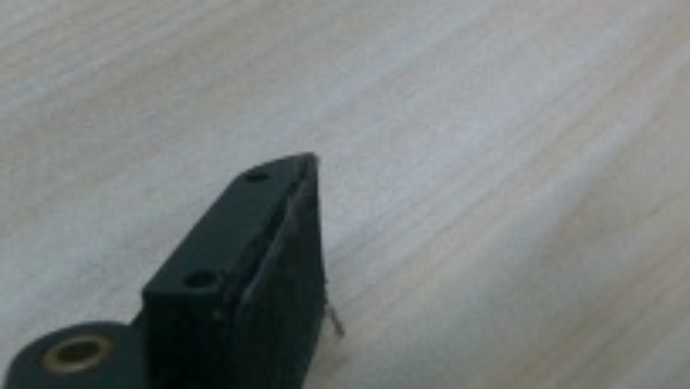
**Question:** What's the camera's distance to the point at 424,99?
A. 3 centimeters B. 5 centimeters C. 13 centimeters D. 8 centimeters
**Answer:** C

**Question:** Please report the distance between the lens and the point at 431,191.
A. 19 centimeters B. 13 centimeters
**Answer:** B

**Question:** Looking at this photo, what's the depth of the point at 353,363?
A. 25 centimeters B. 11 centimeters C. 53 centimeters D. 114 centimeters
**Answer:** B

**Question:** Estimate how far from the lens the point at 559,272 is.
A. 12 centimeters B. 6 centimeters C. 9 centimeters
**Answer:** A

**Question:** What's the camera depth reading for the point at 688,170?
A. 27 centimeters B. 13 centimeters
**Answer:** B

**Question:** Estimate the true distance between the point at 424,99 and the point at 522,143. Roughly is fine.
**Answer:** 2 centimeters

